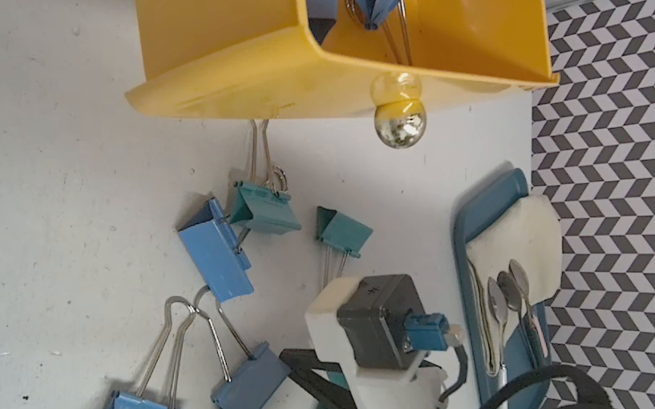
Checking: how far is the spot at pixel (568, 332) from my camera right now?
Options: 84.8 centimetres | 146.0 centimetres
84.8 centimetres

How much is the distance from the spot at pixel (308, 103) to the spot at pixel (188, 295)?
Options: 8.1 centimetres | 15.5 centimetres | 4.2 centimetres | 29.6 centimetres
15.5 centimetres

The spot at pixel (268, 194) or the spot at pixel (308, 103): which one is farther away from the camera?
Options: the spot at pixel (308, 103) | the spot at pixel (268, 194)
the spot at pixel (268, 194)

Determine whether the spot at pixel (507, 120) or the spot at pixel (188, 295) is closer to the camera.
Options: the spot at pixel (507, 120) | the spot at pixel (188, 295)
the spot at pixel (188, 295)

